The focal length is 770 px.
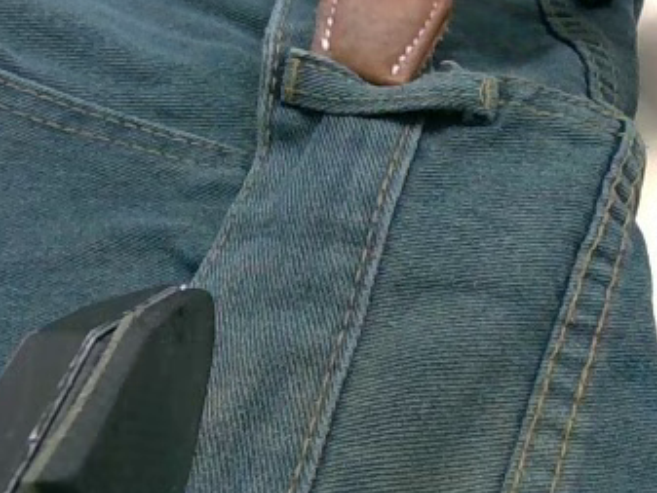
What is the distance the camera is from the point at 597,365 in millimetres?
167

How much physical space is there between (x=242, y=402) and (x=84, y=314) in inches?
3.05

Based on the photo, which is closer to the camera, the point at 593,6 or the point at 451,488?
the point at 451,488

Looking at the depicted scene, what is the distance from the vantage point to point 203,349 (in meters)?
0.099

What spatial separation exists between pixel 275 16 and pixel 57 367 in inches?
6.39

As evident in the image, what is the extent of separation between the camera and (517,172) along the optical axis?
0.192m

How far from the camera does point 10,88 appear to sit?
0.199m

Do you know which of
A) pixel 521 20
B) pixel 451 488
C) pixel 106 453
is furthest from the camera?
pixel 521 20

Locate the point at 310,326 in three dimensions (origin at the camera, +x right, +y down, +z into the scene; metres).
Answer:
(-0.004, 0.018, 0.168)

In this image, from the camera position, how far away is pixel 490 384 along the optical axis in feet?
0.535

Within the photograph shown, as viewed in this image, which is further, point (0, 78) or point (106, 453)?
point (0, 78)

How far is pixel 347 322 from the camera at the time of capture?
0.168m

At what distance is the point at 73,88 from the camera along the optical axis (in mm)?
207

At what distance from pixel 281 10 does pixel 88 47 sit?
0.169 feet

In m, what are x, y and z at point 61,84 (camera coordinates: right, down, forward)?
(-0.067, -0.041, 0.206)

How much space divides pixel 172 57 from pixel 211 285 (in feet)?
0.234

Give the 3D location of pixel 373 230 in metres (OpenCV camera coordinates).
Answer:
(0.011, -0.003, 0.179)

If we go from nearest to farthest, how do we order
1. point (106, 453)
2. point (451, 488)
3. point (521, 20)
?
1. point (106, 453)
2. point (451, 488)
3. point (521, 20)

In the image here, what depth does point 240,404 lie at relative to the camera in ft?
0.519

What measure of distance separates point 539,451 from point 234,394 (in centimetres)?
6.4

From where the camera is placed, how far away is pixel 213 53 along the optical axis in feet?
0.711

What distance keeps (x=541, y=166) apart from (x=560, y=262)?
28mm

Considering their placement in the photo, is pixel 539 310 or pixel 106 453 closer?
pixel 106 453
